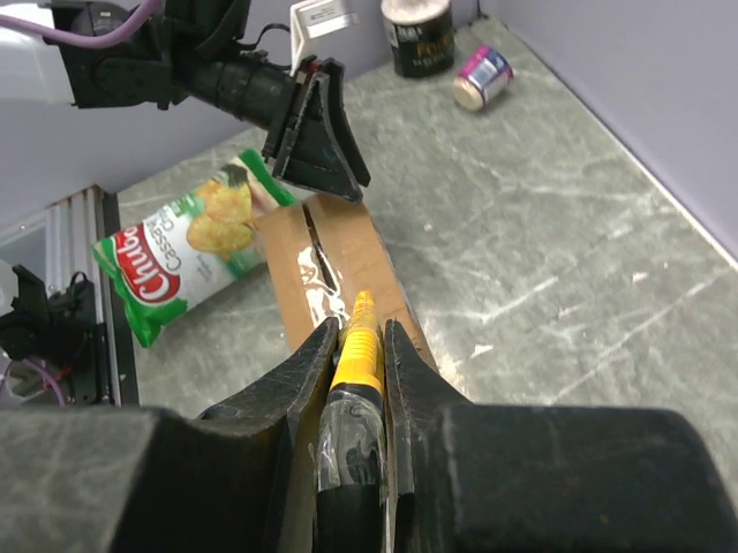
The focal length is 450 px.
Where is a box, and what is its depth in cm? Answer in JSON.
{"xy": [326, 254], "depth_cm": 44.1}
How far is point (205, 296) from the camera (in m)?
0.587
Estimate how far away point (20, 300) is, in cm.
51.9
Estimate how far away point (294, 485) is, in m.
0.072
